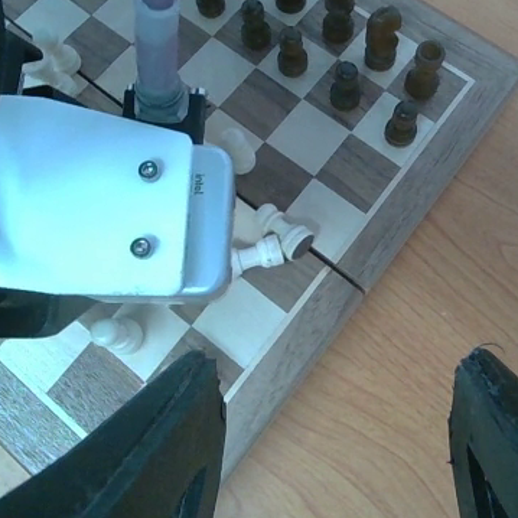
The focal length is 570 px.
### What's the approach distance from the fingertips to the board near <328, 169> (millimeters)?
177 mm ahead.

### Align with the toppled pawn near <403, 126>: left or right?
My answer: right.

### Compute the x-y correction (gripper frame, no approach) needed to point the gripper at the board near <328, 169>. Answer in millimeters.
It's 6 mm to the left and 42 mm down in the gripper's frame.

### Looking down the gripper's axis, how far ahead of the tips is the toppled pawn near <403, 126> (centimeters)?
18 cm from the fingertips.

